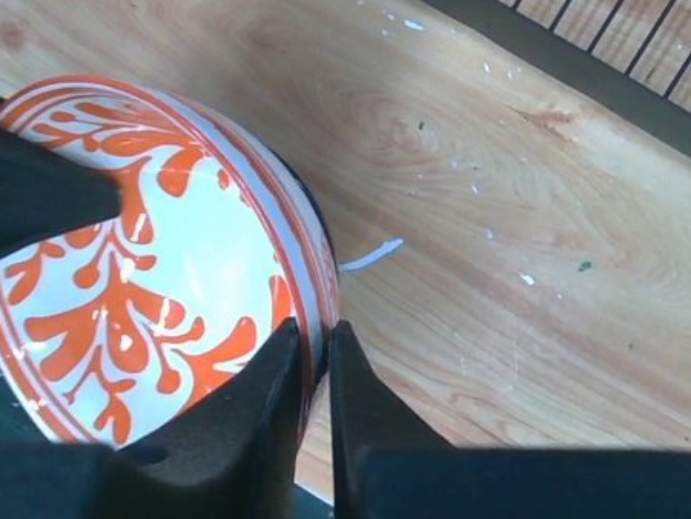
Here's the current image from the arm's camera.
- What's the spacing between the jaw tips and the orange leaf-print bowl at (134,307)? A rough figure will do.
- Roughly 72 mm.
